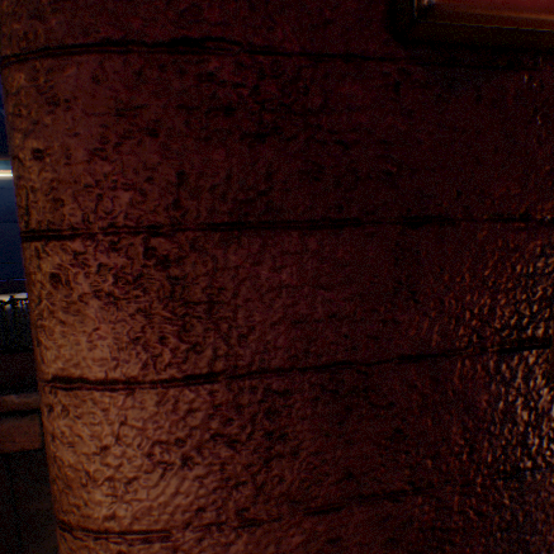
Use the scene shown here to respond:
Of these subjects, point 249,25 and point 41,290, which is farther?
point 41,290

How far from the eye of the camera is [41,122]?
3.24 feet

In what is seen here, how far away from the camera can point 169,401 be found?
1041 mm

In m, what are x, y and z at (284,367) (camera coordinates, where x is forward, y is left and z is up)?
(1.08, -0.02, -0.24)

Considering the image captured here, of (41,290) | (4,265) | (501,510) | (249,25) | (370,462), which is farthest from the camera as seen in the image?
(4,265)

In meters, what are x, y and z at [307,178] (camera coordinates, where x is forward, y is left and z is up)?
(1.04, -0.08, 0.25)

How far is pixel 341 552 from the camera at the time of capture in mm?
1161

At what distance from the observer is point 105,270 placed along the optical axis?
1004 millimetres

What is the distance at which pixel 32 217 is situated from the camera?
1037 millimetres

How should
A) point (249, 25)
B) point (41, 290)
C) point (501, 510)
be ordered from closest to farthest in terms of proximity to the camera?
1. point (249, 25)
2. point (41, 290)
3. point (501, 510)

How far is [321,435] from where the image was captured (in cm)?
111

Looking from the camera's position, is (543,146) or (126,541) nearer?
(126,541)

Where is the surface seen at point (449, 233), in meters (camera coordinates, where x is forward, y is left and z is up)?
(1.13, -0.49, 0.12)

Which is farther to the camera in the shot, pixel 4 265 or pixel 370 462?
pixel 4 265

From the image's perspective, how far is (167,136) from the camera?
98cm

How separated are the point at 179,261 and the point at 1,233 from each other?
150ft

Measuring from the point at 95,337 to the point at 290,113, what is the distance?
2.43 ft

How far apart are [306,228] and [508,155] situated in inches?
24.6

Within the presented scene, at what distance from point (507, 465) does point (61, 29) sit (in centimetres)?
170

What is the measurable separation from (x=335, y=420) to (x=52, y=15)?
121cm

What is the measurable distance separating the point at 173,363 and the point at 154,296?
0.18 metres

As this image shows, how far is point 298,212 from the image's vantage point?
3.43 feet

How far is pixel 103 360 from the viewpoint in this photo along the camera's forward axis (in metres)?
1.03
